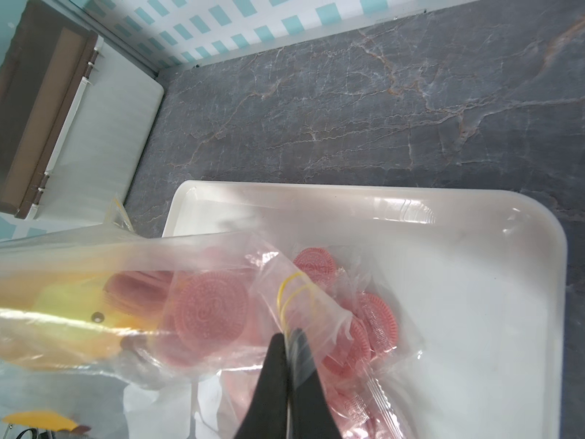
Comparing the spot at (391, 135) with the spot at (483, 204), the nearer to the camera is the spot at (483, 204).
From the viewpoint, the spot at (424, 105) is farther than the spot at (503, 128) by approximately 0.034 metres.
The depth at the spot at (281, 85) is 0.323 metres.
The estimated distance from the spot at (503, 128) to the spot at (483, 204) is 0.059 metres.
The spot at (575, 387) sits 0.137 metres from the camera.
The estimated depth of the spot at (470, 91) from the camera is 0.196 metres.
